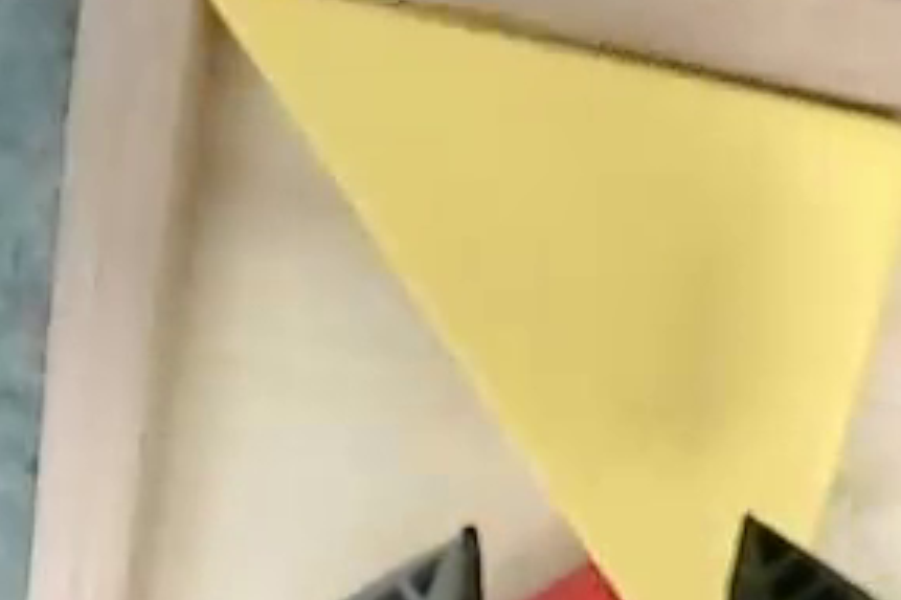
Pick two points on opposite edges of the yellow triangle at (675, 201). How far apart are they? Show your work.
True size: about 4.1 cm
Endpoints: (455, 354), (814, 106)
Apparent size = sqrt((814 - 455)^2 + (354 - 106)^2) = 436 px
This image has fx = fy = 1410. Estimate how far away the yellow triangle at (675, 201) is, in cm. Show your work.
Distance from the camera = focal length * true size / apparent size = 1410 * 4.1 / 436 = 13.3 cm
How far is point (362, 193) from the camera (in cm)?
13.1
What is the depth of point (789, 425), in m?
0.14
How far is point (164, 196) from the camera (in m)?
0.14
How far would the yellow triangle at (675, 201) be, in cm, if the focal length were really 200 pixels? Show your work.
Distance from the camera = focal length * true size / apparent size = 200 * 4.1 / 436 = 1.9 cm
